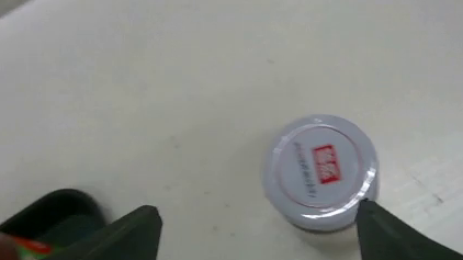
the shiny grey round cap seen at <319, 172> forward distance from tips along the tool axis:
5.8 cm
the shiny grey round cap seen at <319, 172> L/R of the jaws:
right
